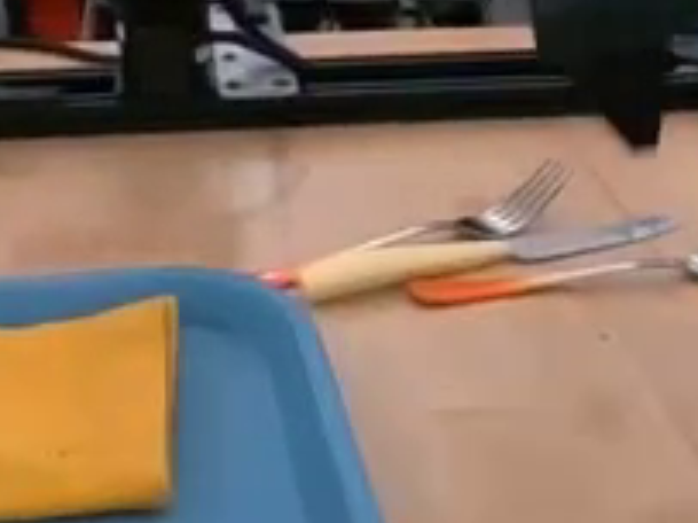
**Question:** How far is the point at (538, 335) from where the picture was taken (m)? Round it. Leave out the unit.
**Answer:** 0.51

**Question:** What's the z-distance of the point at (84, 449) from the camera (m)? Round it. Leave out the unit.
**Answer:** 0.41

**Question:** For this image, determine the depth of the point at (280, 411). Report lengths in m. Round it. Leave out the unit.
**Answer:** 0.45

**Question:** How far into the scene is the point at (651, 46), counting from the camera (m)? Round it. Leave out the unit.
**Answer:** 0.36

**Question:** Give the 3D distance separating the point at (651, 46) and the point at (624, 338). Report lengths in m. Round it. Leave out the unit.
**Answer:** 0.18

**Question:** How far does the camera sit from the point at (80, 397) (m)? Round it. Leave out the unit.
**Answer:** 0.44

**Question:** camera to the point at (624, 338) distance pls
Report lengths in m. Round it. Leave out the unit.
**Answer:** 0.51

